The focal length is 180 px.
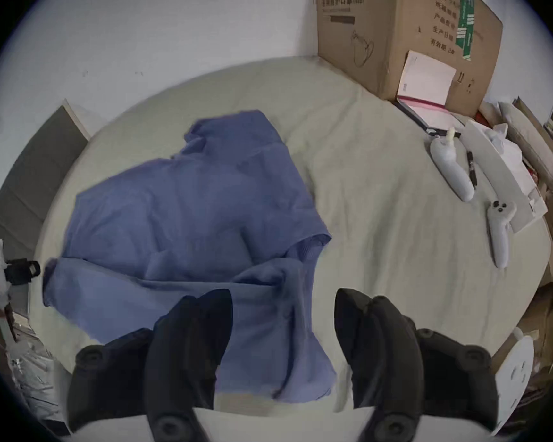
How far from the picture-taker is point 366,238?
0.641 ft

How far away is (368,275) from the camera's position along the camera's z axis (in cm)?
17.5

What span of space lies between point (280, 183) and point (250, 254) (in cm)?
9.2

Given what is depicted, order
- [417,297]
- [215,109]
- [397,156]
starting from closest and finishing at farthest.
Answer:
[417,297], [397,156], [215,109]

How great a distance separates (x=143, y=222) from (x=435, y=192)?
0.456 metres

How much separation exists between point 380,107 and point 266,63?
1.871ft

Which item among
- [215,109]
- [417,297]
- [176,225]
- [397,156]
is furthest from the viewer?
[215,109]

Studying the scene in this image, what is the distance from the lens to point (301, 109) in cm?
33.9

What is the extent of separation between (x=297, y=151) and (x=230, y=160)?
0.104 metres

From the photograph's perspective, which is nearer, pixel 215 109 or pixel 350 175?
pixel 350 175

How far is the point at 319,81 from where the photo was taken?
42.3cm

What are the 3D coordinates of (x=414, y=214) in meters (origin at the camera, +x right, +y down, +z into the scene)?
(0.185, -0.008, 0.200)

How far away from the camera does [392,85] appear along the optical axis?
32.1 centimetres

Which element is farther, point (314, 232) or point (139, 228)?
point (139, 228)

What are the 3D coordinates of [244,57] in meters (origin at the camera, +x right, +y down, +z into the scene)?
(-0.164, -0.789, 0.639)

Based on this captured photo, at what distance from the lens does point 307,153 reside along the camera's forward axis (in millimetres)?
267

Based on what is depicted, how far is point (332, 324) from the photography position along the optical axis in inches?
6.25

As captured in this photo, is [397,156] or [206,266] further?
[397,156]

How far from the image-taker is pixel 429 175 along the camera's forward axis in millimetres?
226

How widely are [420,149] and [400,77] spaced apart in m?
0.244

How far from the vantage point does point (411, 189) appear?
0.218 m

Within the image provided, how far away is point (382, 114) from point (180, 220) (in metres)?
0.442

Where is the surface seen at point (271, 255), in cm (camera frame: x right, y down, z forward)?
(-0.5, 3.6, 18.8)
